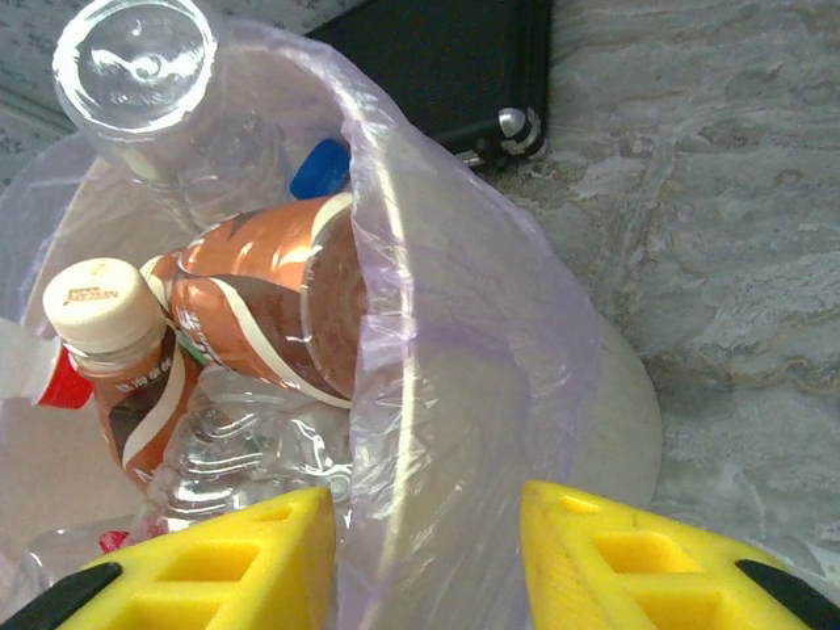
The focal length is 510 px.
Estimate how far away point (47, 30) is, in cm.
63.9
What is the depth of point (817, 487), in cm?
28.8
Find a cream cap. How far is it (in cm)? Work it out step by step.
Position in the image: (100, 305)
Edge pixels: (73, 263), (126, 346)
Span in the image = √((126 − 73)² + (346 − 263)²) = 98 px
Physical span ≈ 3.6 cm
Depth = focal length × physical span ÷ span in the image = 510 × 3.6 ÷ 98 = 18.7 cm
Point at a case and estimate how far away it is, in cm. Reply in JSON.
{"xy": [462, 64], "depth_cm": 43.2}
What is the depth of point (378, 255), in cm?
10.5
